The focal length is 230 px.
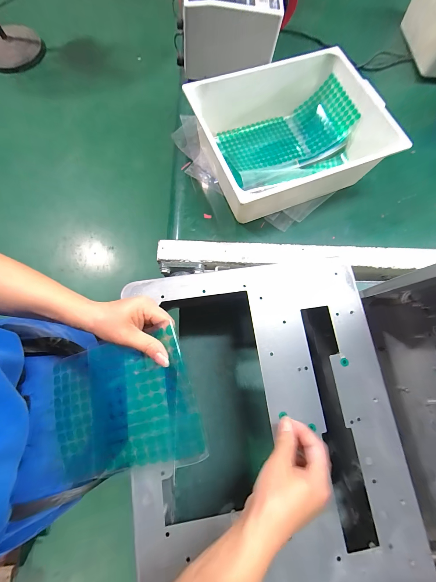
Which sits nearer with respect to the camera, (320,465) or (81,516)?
(320,465)

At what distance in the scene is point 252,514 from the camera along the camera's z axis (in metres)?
0.21

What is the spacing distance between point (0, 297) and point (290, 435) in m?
0.35

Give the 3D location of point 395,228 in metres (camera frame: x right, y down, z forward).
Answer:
(0.397, -0.139, 0.523)

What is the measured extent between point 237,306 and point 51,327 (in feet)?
1.11

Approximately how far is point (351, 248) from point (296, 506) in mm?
469

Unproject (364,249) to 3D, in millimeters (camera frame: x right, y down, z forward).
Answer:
(317, -90, 507)

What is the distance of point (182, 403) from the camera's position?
0.796ft

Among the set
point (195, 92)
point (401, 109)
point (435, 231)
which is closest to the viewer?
point (195, 92)

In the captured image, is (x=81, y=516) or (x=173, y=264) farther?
(x=81, y=516)

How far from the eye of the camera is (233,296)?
0.45 m

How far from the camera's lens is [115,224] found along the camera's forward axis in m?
1.53

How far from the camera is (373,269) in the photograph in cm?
49.6

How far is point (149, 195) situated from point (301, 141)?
3.762ft

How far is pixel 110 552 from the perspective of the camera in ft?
3.23

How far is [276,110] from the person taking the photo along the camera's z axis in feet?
1.82

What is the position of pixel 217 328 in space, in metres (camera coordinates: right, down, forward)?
(-0.001, 0.073, 0.457)

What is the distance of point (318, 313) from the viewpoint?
1.375ft

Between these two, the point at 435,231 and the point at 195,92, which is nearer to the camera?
the point at 195,92

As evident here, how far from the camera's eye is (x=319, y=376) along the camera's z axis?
43.4 cm

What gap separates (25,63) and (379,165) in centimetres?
245.8

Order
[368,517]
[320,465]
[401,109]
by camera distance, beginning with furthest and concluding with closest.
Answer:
[401,109] → [368,517] → [320,465]

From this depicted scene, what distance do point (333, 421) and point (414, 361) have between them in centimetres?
19.3
